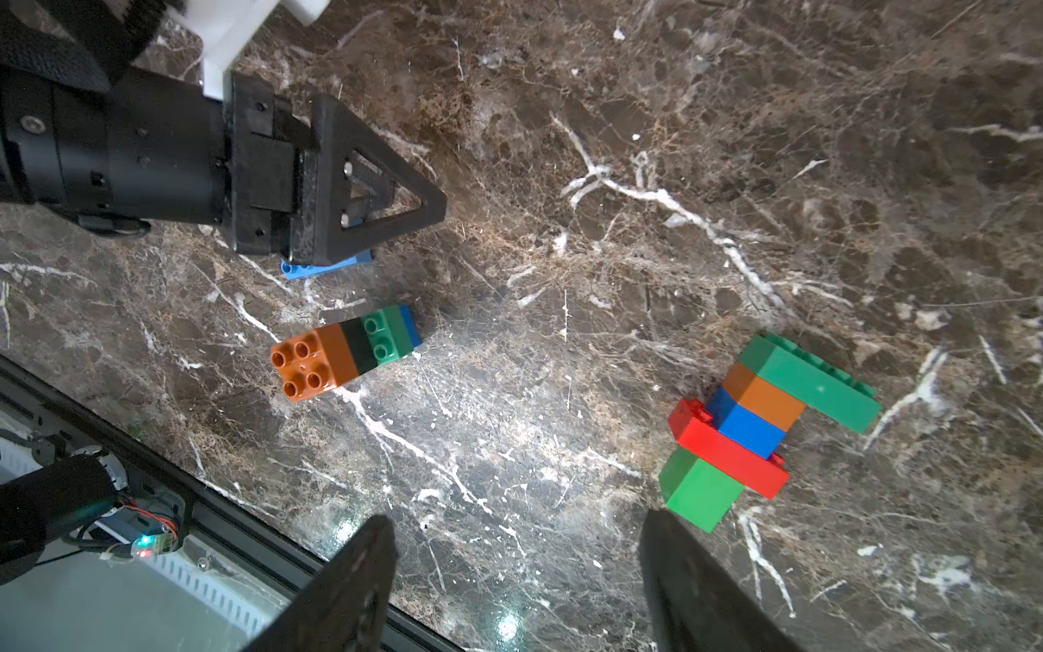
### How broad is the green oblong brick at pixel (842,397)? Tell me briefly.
Somewhere near 2.5 centimeters.

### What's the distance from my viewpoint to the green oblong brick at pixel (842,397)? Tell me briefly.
Roughly 20.4 centimeters from the viewpoint.

